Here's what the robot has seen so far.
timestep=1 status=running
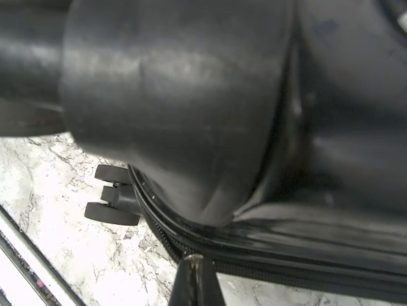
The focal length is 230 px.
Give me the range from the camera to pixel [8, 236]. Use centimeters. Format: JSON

{"estimate_cm": 24.1}

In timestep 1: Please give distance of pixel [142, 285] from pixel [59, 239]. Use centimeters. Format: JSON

{"estimate_cm": 10.2}

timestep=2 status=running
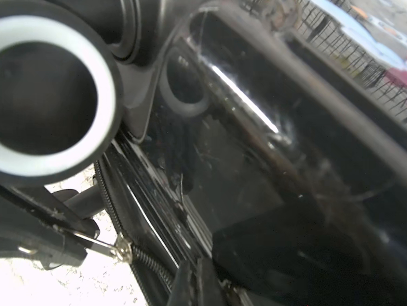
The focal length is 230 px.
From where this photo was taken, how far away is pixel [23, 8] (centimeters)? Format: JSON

{"estimate_cm": 5.7}

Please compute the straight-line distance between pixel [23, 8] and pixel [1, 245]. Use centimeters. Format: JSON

{"estimate_cm": 11.0}

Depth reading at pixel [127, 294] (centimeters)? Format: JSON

{"estimate_cm": 32.0}

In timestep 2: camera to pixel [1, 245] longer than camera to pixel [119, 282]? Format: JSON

{"estimate": false}

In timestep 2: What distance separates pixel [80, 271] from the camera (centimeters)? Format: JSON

{"estimate_cm": 32.4}

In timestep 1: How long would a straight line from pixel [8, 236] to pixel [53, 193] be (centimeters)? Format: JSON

{"estimate_cm": 5.8}

